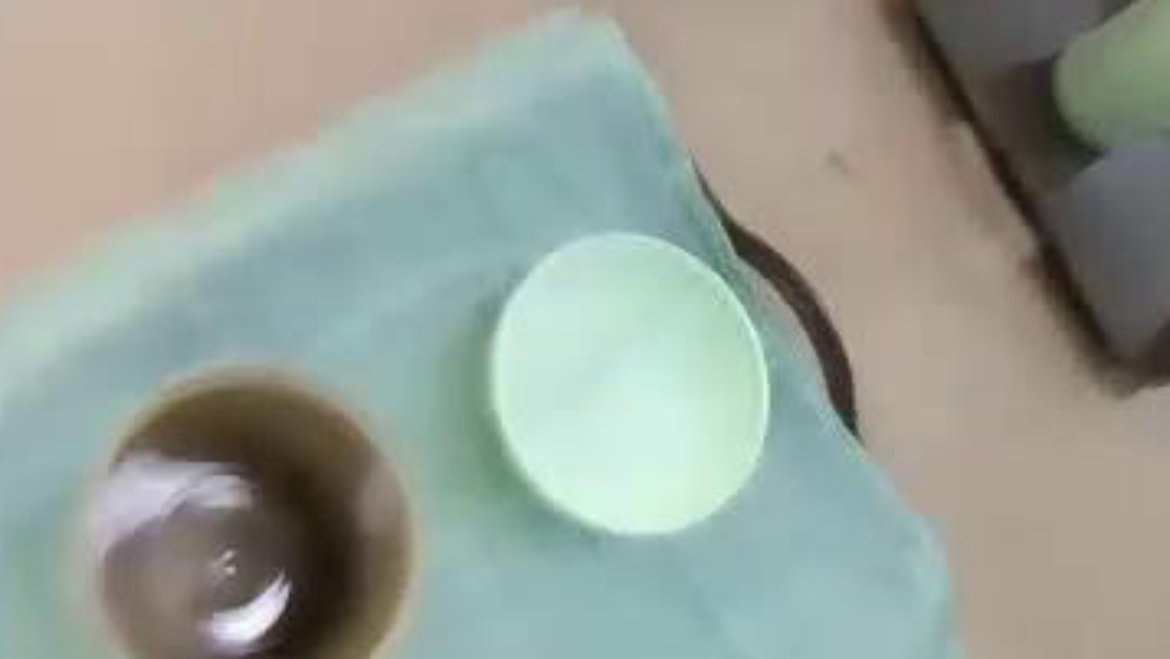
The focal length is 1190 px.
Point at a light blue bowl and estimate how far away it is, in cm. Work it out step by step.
Pixel: (627, 355)
Edges: (629, 234), (629, 532)
Span in the image = 532 - 234 = 298 px
Real span ≈ 11.6 cm
Distance = focal length * real span / span in the image = 1190 * 11.6 / 298 = 46.3 cm
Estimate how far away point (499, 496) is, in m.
0.467
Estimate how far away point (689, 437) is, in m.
0.462
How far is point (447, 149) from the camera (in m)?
0.469
